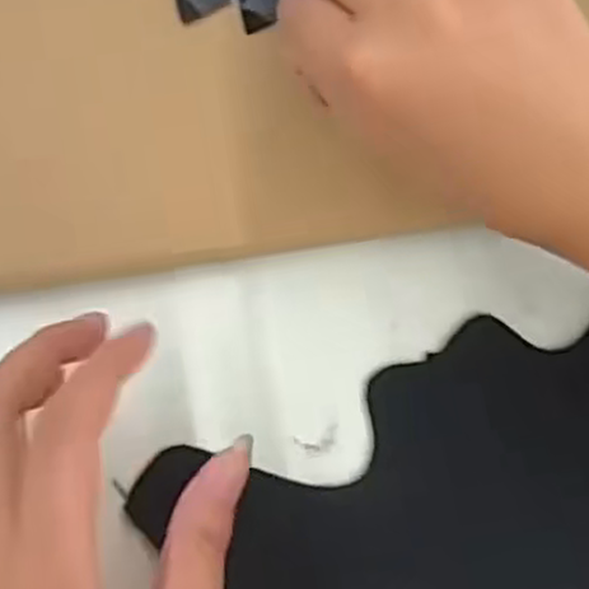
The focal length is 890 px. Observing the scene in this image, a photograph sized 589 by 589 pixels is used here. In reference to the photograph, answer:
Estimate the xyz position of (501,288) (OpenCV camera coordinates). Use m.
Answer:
(0.076, -0.003, 0.332)

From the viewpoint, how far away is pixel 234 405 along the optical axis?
1.050ft

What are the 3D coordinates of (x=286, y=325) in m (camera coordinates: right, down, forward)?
(-0.003, 0.010, 0.328)

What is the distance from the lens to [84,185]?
329mm

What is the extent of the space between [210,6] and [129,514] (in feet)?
0.63

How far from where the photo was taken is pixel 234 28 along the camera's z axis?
1.101 ft

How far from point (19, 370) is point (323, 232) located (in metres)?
0.12

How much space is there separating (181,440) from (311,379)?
0.05 metres

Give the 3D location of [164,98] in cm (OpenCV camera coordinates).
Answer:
(-5.0, -7.6, 33.3)

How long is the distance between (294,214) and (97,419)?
11.0 centimetres

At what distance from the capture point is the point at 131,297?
32.6 cm

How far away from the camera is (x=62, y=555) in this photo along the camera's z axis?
0.23 m

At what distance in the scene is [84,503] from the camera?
234 millimetres

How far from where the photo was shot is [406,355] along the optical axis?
0.33 meters

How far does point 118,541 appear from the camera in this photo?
1.012 feet

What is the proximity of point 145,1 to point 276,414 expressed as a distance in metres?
0.17

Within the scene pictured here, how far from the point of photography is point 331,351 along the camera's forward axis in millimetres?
326

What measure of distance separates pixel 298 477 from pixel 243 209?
9.6 cm
